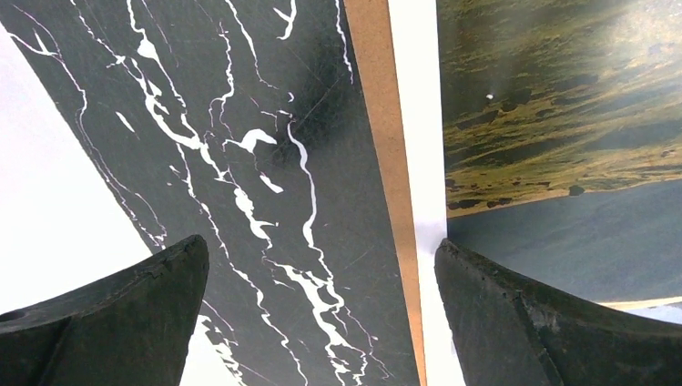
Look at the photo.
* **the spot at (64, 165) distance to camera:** 19.4 centimetres
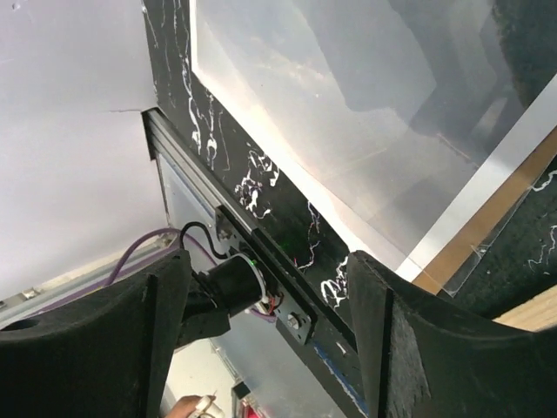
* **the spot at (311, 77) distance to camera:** 25.1 centimetres
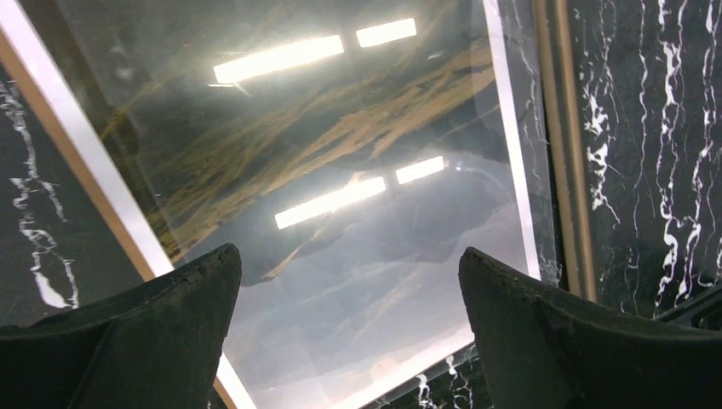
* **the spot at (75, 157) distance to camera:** 21.0 centimetres
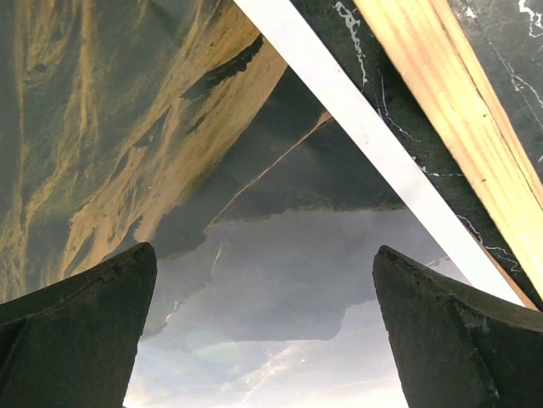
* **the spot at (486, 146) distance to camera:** 13.0 centimetres
